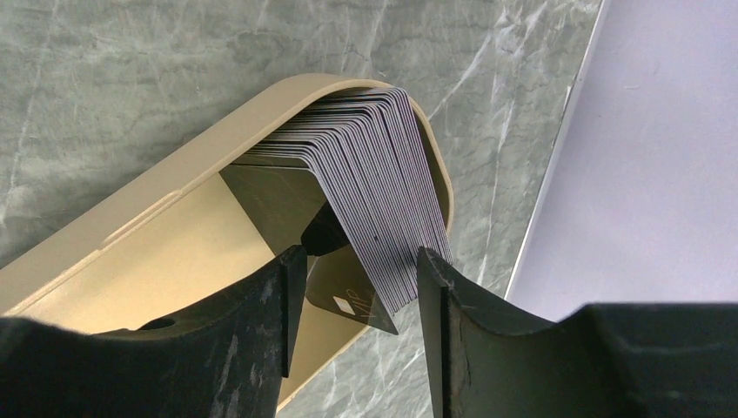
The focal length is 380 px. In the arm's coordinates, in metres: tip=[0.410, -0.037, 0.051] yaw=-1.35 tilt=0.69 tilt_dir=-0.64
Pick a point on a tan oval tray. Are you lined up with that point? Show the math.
Tan oval tray: at (116, 270)
Spot straight below the gripper: (361, 254)
Gap right in the picture ≈ -0.083 m
Gap up in the picture ≈ -0.001 m
Picture right, in the arm's axes = (cos(yaw), sin(yaw)) = (cos(-1.35), sin(-1.35)) = (0.219, -0.976)
Picture up, in the arm's axes = (-sin(yaw), cos(yaw)) = (0.976, 0.219)
Move = gap right * picture right + gap up * picture up = -0.083 * (0.219, -0.976) + (-0.001) * (0.976, 0.219) = (-0.019, 0.081) m
Target = tip + move = (0.410, -0.037) + (-0.019, 0.081) = (0.391, 0.044) m
Length of the move = sqrt((-0.019)^2 + 0.081^2) = 0.083 m
Lined up (within 0.02 m)? 0.083 >= 0.02, so no
